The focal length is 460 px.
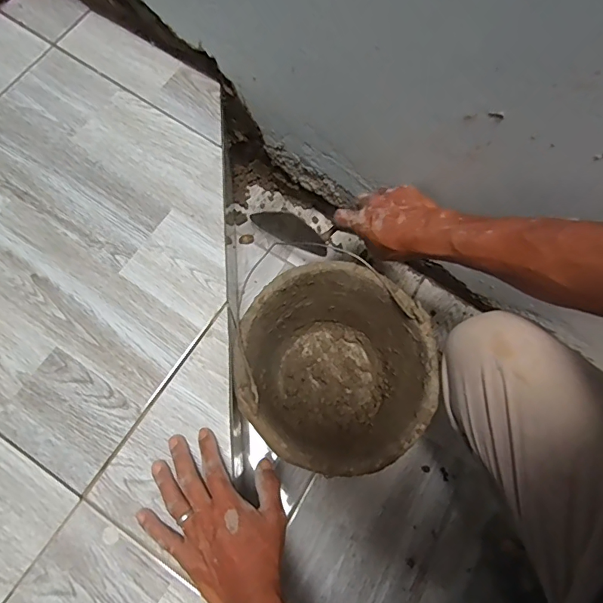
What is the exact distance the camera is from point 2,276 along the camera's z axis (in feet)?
1.684

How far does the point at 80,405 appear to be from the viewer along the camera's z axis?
1.567 ft

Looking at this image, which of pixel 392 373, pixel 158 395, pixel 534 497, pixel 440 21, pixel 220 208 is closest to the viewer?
pixel 440 21

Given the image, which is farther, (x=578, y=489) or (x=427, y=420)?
(x=427, y=420)

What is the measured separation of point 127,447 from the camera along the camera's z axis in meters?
0.466

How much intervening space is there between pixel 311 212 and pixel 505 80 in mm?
410

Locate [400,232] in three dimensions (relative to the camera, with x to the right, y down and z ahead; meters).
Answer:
(0.107, -0.075, 0.495)

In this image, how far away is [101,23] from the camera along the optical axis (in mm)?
621

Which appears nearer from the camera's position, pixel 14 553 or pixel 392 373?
pixel 14 553

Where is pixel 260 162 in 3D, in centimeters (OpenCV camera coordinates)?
(-6.4, -21.8, 71.5)

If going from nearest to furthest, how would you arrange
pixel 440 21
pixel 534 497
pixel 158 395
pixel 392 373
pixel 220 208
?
1. pixel 440 21
2. pixel 534 497
3. pixel 158 395
4. pixel 220 208
5. pixel 392 373

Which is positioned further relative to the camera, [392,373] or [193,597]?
[392,373]

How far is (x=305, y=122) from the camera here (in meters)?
0.560

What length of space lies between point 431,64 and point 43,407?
505 mm

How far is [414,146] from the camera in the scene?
1.622 ft

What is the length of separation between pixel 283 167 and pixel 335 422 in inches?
15.12

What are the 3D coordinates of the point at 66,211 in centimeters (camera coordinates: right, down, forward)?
(-27.8, -10.6, 53.9)

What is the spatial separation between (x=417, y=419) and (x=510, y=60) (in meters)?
0.355

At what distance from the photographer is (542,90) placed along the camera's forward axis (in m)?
0.368

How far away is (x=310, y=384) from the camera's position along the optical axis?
0.665 meters

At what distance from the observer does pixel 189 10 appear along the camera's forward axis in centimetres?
50.8

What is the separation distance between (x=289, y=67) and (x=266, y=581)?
1.667 ft

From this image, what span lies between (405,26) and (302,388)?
1.492ft
